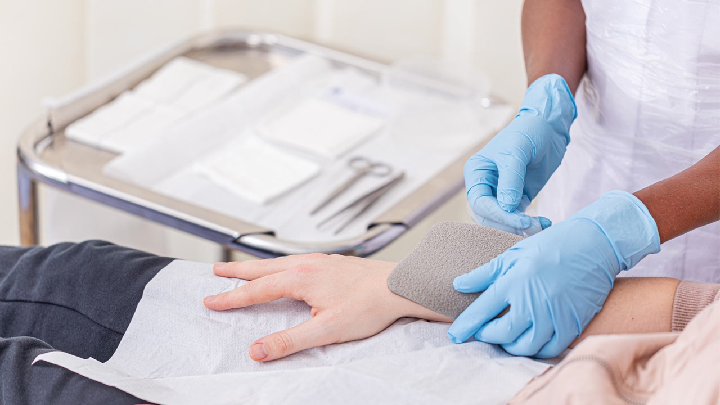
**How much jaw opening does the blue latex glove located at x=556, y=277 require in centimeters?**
Probably around 9.2 centimetres.

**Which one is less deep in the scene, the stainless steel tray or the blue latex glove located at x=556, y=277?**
The blue latex glove is in front.

